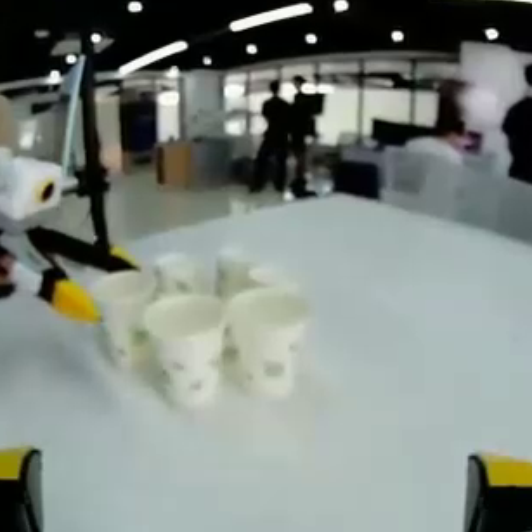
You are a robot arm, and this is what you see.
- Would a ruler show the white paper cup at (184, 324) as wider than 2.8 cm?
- Yes.
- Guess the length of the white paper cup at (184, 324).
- 10.3 cm.
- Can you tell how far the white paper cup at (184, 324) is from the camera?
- 31.5 cm.
